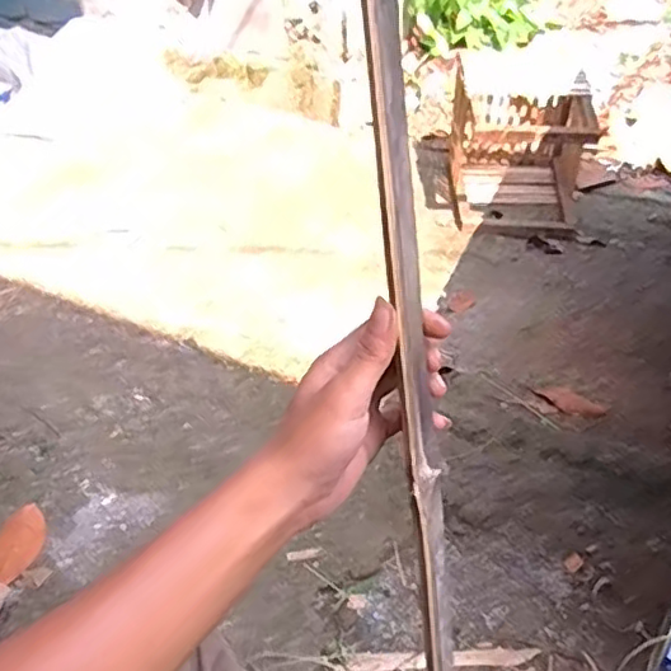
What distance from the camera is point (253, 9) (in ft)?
6.858

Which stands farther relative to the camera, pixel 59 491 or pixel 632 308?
pixel 632 308

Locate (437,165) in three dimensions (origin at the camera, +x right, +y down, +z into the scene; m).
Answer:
(0.268, -0.444, 1.879)

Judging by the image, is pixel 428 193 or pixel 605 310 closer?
pixel 605 310

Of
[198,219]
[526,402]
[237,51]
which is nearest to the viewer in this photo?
[526,402]

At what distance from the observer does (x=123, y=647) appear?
35.4cm

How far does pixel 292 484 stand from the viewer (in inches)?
15.30

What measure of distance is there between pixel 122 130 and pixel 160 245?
1.748 feet

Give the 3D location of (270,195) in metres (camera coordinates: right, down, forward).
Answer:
(-0.160, -0.342, 1.751)

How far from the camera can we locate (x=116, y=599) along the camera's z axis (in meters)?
0.360

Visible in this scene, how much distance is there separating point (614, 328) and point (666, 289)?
0.213 m

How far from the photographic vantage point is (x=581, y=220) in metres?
1.720

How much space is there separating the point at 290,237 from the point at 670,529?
0.975m

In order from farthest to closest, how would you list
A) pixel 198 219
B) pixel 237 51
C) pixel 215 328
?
pixel 237 51 → pixel 198 219 → pixel 215 328

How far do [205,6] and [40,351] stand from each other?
131.2 centimetres

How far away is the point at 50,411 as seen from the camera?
120.7 centimetres

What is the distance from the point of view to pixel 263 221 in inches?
65.80

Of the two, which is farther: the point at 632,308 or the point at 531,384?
the point at 632,308

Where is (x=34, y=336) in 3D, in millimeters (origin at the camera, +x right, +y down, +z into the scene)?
(-570, 1, 1361)

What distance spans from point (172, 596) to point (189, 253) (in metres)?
1.272

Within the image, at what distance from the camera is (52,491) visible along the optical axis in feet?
3.556

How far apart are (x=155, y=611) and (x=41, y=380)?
99.6 cm

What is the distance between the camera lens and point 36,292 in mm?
1429
